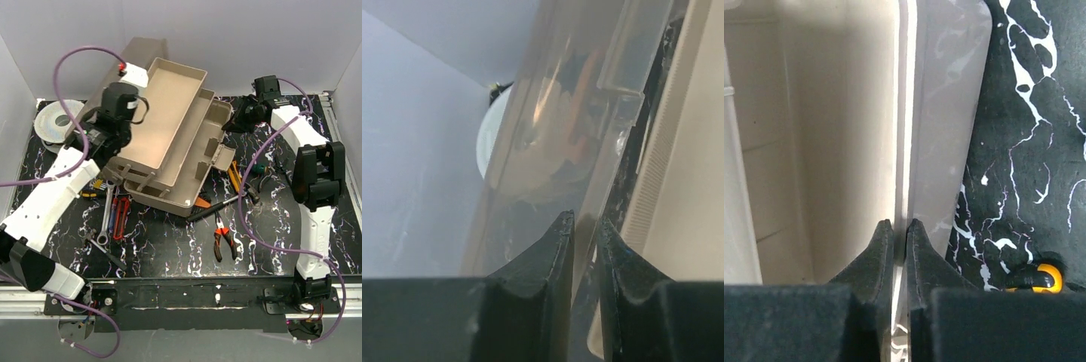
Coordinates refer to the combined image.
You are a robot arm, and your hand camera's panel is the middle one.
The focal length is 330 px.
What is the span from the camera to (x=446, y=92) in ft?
2.102

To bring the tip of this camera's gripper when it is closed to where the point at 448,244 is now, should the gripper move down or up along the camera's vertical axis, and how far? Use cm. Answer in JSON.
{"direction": "down", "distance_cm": 9.0}

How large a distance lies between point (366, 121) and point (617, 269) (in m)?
0.516

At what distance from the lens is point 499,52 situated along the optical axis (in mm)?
619

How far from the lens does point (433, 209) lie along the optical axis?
0.578 meters

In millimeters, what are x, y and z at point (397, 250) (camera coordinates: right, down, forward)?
(-213, 104, 515)

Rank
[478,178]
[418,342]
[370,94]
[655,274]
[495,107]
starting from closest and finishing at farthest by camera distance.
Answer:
[418,342], [655,274], [370,94], [495,107], [478,178]

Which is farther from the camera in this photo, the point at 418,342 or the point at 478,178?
the point at 478,178

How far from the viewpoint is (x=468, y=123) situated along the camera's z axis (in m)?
0.674

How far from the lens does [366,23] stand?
0.532 m

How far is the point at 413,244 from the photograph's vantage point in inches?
21.23

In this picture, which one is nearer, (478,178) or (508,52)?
(508,52)

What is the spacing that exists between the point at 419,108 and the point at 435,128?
4.3 centimetres

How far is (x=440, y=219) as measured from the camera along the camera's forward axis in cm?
58.6

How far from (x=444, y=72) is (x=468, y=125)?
105 millimetres

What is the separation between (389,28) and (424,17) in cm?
6.4

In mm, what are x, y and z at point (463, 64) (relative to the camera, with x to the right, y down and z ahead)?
(-151, -225, 661)

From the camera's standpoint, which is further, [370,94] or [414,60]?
[414,60]

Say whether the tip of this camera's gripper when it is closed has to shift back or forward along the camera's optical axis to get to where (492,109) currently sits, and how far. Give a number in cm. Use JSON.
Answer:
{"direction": "forward", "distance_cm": 43.9}

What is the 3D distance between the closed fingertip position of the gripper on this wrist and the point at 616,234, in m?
0.035

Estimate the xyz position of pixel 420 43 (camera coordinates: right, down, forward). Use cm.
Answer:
(-21.0, -24.0, 60.3)

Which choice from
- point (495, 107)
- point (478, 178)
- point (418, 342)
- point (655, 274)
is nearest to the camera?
point (418, 342)

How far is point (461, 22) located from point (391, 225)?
0.338 m

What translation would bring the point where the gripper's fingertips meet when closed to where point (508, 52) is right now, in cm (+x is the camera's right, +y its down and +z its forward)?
(-8.0, -25.7, 47.0)

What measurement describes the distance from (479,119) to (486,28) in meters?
0.192

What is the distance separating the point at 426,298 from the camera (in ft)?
0.112

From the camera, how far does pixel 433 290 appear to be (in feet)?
0.114
